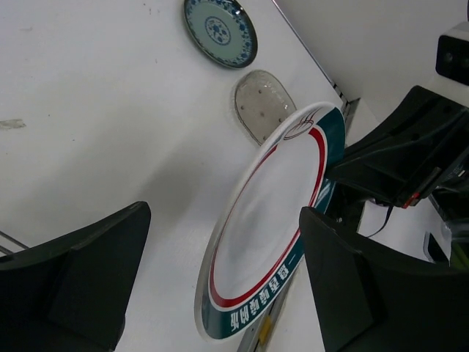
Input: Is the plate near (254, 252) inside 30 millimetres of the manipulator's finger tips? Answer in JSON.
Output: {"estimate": false}
